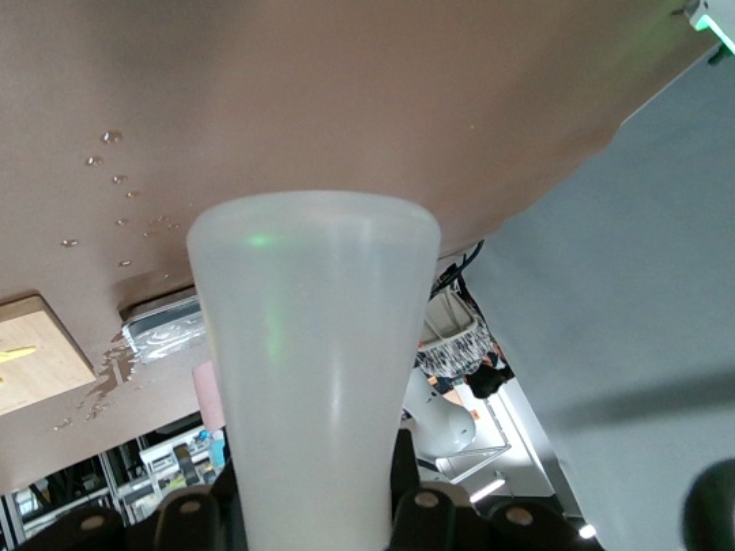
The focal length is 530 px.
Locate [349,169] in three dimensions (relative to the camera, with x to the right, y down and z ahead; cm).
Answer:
(-1.8, -10.5, 51.7)

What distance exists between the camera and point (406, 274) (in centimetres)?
13.4

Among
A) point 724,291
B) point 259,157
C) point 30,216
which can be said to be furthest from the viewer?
point 724,291

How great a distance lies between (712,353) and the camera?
144.4 centimetres

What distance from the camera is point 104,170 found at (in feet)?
1.13

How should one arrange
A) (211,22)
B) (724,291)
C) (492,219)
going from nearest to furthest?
(211,22) → (492,219) → (724,291)

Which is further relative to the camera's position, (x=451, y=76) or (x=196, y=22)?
(x=451, y=76)

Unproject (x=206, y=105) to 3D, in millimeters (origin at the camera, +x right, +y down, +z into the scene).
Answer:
(-102, -108, 329)

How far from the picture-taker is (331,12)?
0.989 feet

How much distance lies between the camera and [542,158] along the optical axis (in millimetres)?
787

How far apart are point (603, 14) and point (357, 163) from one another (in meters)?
0.25

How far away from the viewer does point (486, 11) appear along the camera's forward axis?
1.213 feet

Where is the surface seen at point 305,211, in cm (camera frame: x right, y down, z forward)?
(-1.5, -1.5, 12.3)

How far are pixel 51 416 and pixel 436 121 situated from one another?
0.83 m

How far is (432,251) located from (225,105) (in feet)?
0.81

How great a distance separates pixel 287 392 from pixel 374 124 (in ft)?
1.19

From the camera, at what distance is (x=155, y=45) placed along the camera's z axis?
0.27 meters

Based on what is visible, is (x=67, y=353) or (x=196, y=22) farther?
(x=67, y=353)

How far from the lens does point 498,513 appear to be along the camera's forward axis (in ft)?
0.37

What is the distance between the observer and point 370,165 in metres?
0.53

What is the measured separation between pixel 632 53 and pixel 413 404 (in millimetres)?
853

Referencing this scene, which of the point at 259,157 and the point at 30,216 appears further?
the point at 259,157

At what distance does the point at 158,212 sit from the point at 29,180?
0.12 metres
